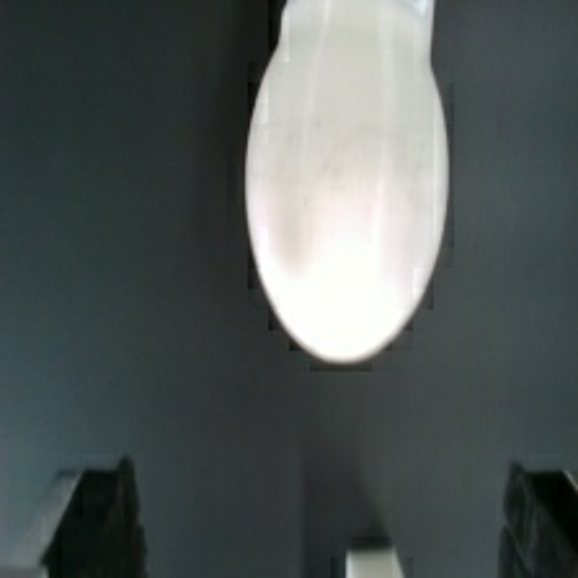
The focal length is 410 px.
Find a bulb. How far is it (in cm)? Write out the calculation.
Location: (347, 174)
Opposite edges: (246, 181), (445, 181)
Span in pixels = 445 − 246 = 199 px
True span ≈ 5.3 cm
Depth = focal length × true span ÷ span in pixels = 410 × 5.3 ÷ 199 = 10.9 cm
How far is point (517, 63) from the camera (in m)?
0.16
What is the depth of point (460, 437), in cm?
16.7
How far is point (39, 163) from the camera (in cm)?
14.6
